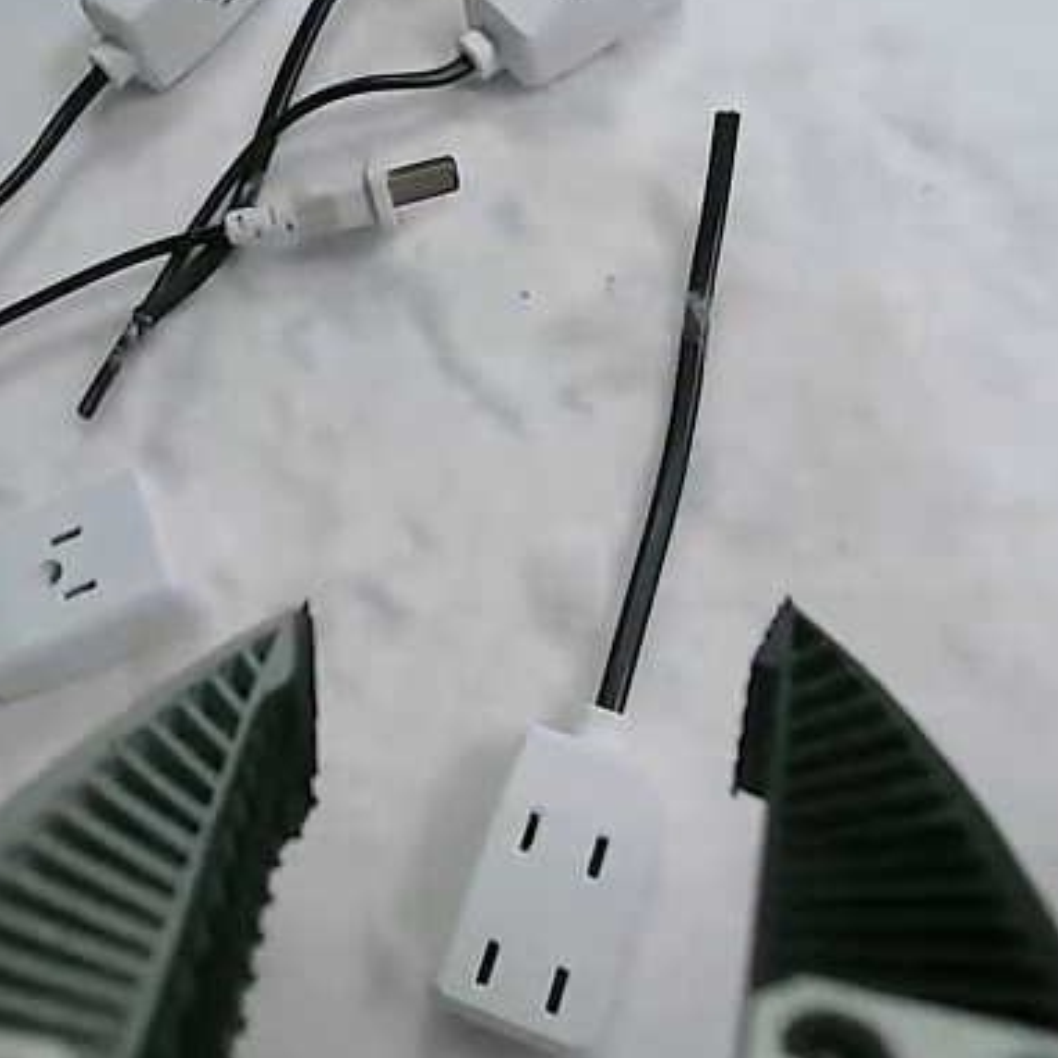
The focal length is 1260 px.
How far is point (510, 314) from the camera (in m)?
0.236
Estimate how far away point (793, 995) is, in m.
0.079
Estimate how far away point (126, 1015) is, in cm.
8.2
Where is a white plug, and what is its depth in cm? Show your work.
Pixel: (563, 879)
Opposite edges: (483, 849), (643, 903)
Size in the image = √((643 − 483)² + (903 − 849)²) = 169 px
Real size ≈ 2.6 cm
Distance = focal length × real size / size in the image = 1260 × 2.6 / 169 = 19.4 cm
